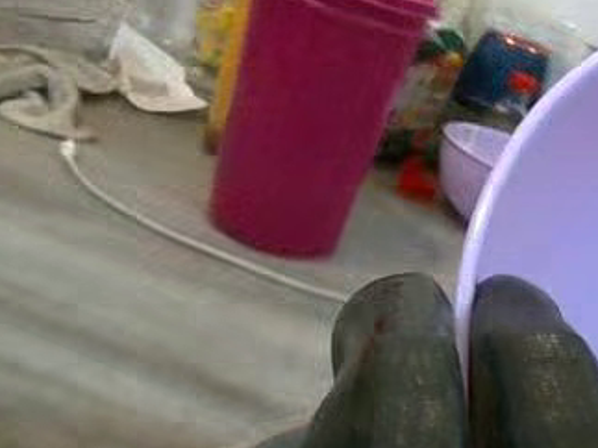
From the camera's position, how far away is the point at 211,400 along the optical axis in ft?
0.959

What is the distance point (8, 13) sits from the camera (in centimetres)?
59.7

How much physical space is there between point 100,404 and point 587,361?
0.234 m

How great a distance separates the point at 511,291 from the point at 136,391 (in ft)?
0.733

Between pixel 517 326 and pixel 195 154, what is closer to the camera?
pixel 517 326

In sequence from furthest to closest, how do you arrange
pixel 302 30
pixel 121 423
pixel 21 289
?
pixel 302 30 → pixel 21 289 → pixel 121 423

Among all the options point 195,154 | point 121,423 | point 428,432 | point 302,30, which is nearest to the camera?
point 428,432

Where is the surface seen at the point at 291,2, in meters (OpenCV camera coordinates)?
(-0.003, -0.113, 0.391)

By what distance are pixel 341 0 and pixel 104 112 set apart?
247mm

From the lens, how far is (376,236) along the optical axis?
0.498 m

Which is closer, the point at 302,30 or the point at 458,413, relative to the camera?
the point at 458,413

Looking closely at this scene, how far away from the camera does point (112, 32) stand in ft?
2.169

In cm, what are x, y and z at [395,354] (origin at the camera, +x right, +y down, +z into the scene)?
(0.9, 1.2, 7.0)

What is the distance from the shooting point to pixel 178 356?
0.315 metres

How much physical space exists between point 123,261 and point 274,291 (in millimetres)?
76

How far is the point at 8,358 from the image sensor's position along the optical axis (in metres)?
0.286

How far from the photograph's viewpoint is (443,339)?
74mm

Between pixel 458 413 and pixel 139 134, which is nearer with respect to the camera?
pixel 458 413

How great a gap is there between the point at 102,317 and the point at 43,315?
2.3 centimetres

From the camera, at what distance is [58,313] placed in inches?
12.63

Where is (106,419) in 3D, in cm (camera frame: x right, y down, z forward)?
(-6.7, 6.9, 26.8)

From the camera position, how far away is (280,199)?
0.426 meters

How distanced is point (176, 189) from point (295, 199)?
0.091 metres
